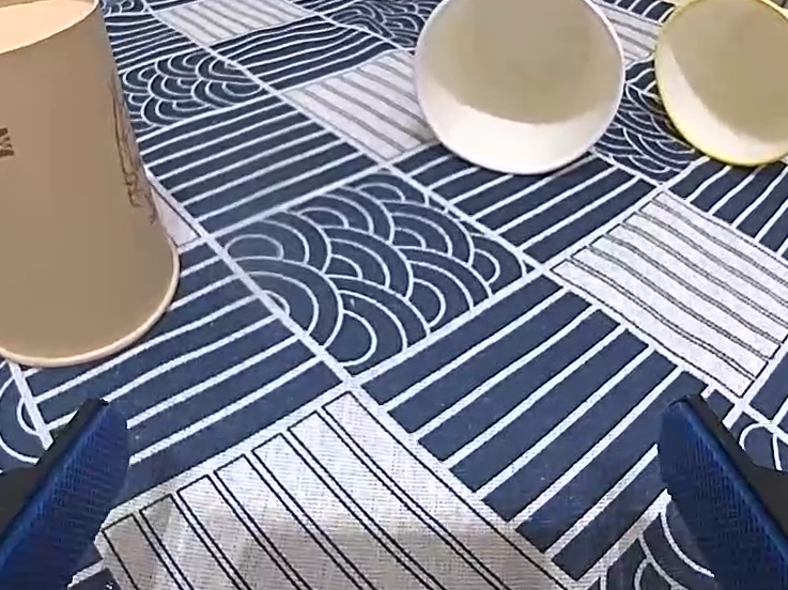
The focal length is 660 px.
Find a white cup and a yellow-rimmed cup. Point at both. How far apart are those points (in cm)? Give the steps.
White cup: pixel (522, 71), depth ≈ 24.3 cm
Yellow-rimmed cup: pixel (741, 76), depth ≈ 25.0 cm
Offset in the image plane ≈ 10.1 cm
Depth offset = 25.0 - 24.3 = 0.7 cm
Distance = √(offset in the image plane² + depth offset²) = √(10.1² + 0.7²) = 10.1 cm
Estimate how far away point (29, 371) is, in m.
0.159
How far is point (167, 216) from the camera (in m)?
0.217
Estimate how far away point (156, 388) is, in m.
0.159
